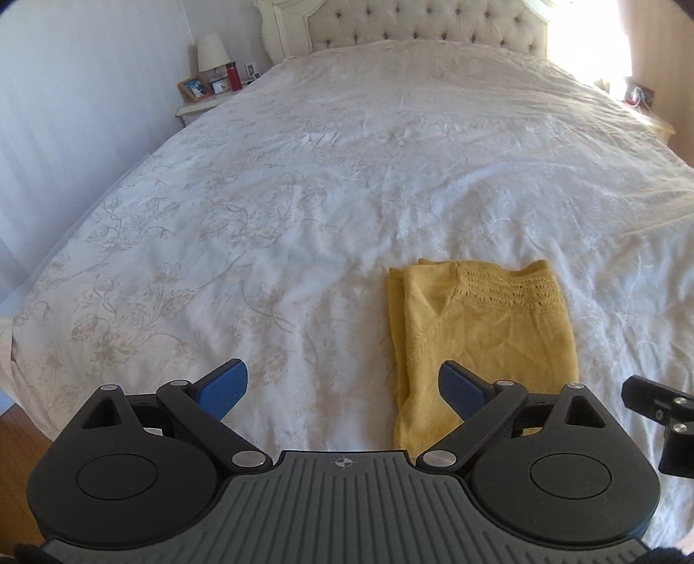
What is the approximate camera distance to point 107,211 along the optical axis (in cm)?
58.4

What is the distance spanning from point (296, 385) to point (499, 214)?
0.388 meters

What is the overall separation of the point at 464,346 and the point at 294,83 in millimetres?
1251

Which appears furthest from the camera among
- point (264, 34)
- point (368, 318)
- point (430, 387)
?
point (264, 34)

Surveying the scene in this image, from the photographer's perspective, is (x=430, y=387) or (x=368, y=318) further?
(x=368, y=318)

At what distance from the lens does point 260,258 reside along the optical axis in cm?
45.0

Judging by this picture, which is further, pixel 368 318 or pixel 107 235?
pixel 107 235

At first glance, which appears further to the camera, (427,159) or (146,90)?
(146,90)

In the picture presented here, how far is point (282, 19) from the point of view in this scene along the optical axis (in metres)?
1.300

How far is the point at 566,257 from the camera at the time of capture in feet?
1.249

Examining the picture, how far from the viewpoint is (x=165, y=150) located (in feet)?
2.547

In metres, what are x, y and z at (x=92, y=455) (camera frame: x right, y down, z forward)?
(-0.055, 0.036, 0.047)

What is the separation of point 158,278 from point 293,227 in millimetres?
232

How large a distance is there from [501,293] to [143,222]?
65.0 cm

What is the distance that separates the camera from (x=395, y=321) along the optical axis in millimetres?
343

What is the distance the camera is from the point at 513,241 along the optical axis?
0.415m

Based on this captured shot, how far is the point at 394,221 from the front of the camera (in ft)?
1.541

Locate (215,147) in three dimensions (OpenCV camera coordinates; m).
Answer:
(-0.350, -0.391, 0.776)

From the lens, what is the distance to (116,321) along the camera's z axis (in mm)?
390

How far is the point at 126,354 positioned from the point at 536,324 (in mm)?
499

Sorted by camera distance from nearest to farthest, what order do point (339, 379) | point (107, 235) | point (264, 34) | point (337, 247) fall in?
1. point (339, 379)
2. point (337, 247)
3. point (107, 235)
4. point (264, 34)

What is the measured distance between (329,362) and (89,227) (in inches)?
25.16

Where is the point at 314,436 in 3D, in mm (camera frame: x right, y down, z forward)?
(-26, 136, 275)
